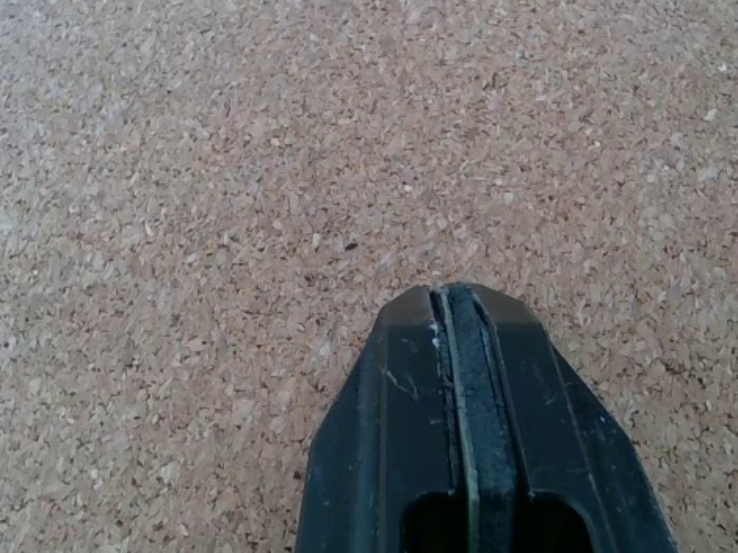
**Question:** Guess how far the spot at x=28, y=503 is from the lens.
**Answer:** Approx. 10.1 centimetres.

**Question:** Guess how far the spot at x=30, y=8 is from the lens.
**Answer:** Approx. 15.5 centimetres.

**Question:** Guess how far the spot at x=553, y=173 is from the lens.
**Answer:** Approx. 11.5 centimetres.

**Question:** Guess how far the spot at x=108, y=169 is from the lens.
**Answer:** Approx. 12.8 centimetres.

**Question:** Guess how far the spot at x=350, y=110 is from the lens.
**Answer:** Approx. 12.7 centimetres.

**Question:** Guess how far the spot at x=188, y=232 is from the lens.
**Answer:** Approx. 11.8 centimetres.

